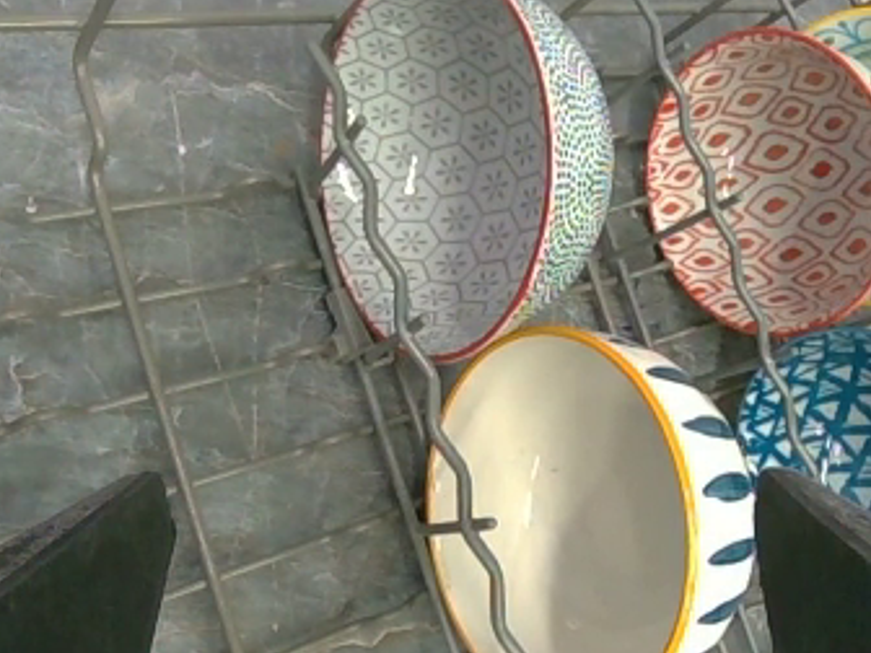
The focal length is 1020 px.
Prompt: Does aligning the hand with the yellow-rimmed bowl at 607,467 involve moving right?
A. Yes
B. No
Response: A

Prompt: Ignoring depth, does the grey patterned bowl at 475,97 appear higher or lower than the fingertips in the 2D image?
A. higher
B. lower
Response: A

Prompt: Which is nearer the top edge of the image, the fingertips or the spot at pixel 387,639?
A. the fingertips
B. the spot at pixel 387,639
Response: A

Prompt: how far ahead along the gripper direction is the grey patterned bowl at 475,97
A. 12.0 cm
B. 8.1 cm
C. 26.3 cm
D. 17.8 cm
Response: D

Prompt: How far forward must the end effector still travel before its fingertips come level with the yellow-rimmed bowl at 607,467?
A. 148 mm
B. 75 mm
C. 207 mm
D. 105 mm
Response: B

